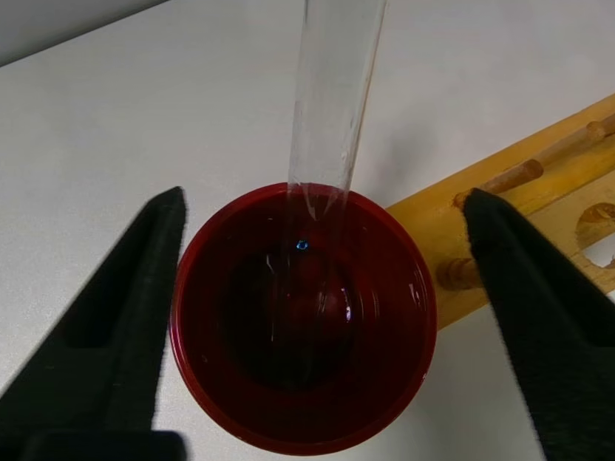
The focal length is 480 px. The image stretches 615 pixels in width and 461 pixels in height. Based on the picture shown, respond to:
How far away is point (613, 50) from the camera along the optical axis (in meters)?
0.28

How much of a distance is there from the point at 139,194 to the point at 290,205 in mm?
113

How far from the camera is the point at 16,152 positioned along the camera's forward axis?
9.25 inches

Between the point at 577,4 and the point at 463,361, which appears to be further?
the point at 577,4

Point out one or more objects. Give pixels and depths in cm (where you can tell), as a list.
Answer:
- cup (302, 399): 16.9 cm
- empty clear tube (334, 89)

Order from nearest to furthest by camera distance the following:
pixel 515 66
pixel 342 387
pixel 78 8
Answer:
pixel 342 387 → pixel 78 8 → pixel 515 66

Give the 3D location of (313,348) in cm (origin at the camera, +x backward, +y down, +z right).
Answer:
(-18.2, 4.5, 0.2)

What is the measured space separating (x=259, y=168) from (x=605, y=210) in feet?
0.50

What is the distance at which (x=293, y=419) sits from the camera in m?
0.16

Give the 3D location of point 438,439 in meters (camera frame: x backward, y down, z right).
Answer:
(-0.232, 0.100, 0.062)

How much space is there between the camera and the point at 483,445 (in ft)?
0.77

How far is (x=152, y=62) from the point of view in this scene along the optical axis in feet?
0.82

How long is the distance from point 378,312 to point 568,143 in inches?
4.07

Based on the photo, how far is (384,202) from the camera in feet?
0.82

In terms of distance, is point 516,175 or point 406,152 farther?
point 406,152

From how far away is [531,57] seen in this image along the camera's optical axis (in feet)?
0.90

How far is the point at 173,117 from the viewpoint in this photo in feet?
0.81

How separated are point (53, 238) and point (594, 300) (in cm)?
22.8
